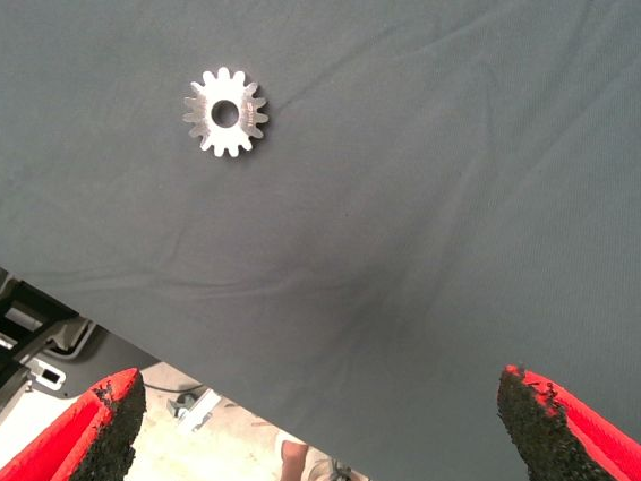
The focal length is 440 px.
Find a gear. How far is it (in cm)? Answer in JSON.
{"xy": [224, 87], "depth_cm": 26.6}
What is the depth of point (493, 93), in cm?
27.2
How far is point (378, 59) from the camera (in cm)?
26.5
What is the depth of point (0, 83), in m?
0.271
